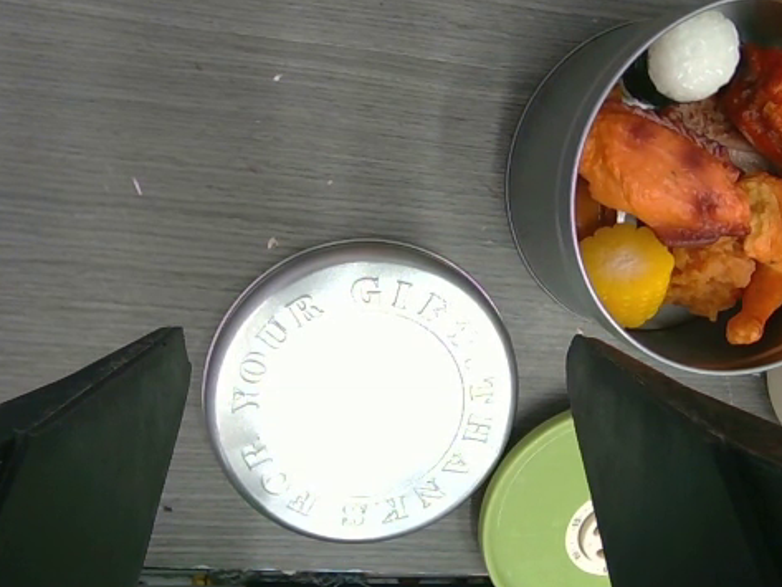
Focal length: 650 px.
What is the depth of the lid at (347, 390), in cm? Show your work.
Actual span ≈ 13.0 cm
Opposite edges: (204, 390), (514, 390)
Span in the image = 514 - 204 = 310 px
Depth = focal length × actual span / span in the image = 650 × 13.0 / 310 = 27.3 cm
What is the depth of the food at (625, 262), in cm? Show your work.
Actual span ≈ 3.8 cm
Opposite edges: (604, 228), (657, 312)
Span in the image = √((657 - 604)² + (312 - 228)²) = 99 px
Depth = focal length × actual span / span in the image = 650 × 3.8 / 99 = 24.9 cm
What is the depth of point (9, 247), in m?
0.251
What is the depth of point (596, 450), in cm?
12.9
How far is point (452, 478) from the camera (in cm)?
28.3
